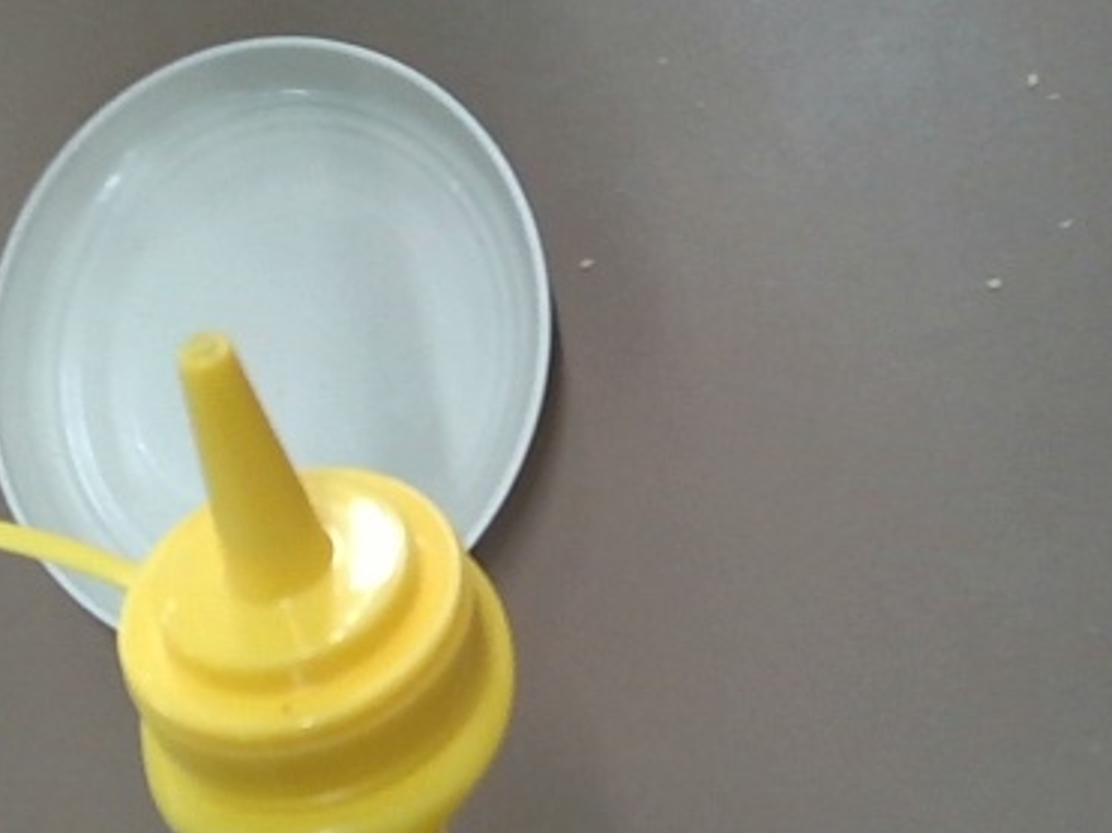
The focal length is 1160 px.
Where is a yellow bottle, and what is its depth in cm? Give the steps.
Position in the image: (316, 651)
Edges: (150, 787), (459, 546)
Apparent size = √((459 − 150)² + (787 − 546)²) = 392 px
True size ≈ 4.3 cm
Distance from the camera = focal length × true size / apparent size = 1160 × 4.3 / 392 = 12.7 cm
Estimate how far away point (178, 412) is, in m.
0.39
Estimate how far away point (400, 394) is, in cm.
36.7
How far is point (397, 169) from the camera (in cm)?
37.2
